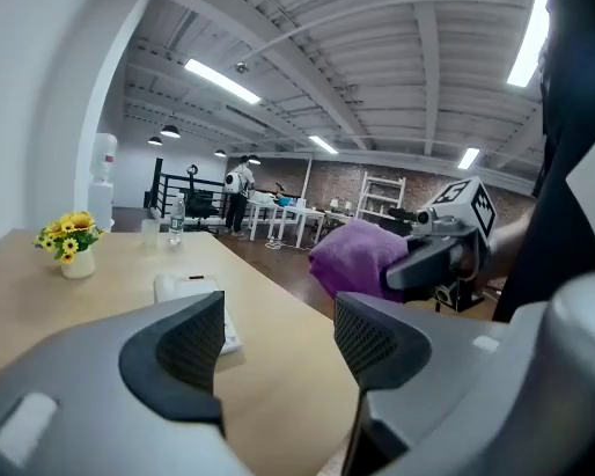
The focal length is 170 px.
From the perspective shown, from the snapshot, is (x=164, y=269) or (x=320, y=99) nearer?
(x=164, y=269)

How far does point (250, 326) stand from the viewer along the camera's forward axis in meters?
0.41

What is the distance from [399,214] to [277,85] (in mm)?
2976

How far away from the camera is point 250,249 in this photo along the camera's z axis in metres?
2.99

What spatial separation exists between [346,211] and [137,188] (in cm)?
646.4

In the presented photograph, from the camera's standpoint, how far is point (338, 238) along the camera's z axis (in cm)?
19.2

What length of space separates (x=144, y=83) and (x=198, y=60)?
2.79m

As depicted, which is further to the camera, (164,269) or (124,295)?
(164,269)

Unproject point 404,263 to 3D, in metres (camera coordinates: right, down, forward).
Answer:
(0.103, 0.026, 0.159)

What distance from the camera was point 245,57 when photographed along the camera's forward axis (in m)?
1.35

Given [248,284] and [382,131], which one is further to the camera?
[382,131]

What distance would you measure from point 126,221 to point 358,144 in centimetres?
562.2

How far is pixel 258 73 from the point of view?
2069 millimetres

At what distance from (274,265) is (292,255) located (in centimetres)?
61.6

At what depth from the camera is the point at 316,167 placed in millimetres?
5316

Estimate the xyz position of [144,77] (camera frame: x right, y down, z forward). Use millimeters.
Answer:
(-3118, -3242, 1816)

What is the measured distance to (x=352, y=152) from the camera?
4.55m

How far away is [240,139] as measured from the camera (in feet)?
16.76

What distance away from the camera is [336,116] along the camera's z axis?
2.76 meters

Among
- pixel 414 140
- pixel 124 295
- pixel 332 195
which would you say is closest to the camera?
pixel 124 295

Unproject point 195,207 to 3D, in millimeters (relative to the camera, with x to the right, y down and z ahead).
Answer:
(-1738, -479, 2624)

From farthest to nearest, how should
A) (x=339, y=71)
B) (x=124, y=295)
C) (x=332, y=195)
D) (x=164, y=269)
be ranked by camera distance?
(x=332, y=195) > (x=339, y=71) > (x=164, y=269) > (x=124, y=295)

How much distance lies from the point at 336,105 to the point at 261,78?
4.629ft
